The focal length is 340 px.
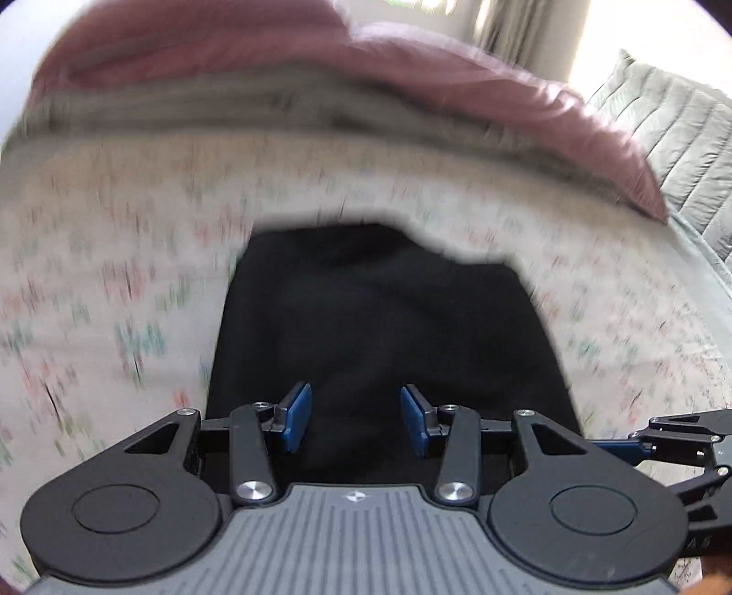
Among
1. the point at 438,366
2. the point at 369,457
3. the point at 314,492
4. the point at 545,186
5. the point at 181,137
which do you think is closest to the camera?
the point at 314,492

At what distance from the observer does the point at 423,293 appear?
25.4cm

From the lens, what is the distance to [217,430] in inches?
3.53

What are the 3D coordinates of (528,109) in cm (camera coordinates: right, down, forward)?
(33.9, -39.9, 51.9)

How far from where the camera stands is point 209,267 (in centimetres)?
25.5

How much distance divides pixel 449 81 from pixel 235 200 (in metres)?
0.433

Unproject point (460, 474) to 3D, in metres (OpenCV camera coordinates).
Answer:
(0.023, 0.035, 0.065)

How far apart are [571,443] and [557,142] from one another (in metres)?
0.725

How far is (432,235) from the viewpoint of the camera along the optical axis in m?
0.343

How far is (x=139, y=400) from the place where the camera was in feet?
0.580

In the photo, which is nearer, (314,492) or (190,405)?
(314,492)

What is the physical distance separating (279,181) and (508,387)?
30.8 centimetres

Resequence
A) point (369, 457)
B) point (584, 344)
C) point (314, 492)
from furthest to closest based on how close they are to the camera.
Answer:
point (584, 344), point (369, 457), point (314, 492)

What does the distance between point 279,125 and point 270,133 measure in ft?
0.134

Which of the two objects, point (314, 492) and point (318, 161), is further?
point (318, 161)

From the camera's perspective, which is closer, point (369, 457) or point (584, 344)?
point (369, 457)

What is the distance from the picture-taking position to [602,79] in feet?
3.546

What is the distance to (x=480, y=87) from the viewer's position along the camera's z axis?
0.490m

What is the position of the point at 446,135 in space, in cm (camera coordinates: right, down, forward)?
(16.0, -31.3, 52.8)

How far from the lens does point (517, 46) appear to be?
1.598m

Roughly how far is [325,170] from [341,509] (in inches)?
15.57

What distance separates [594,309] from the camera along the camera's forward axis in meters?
0.332

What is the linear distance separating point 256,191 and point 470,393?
0.927ft
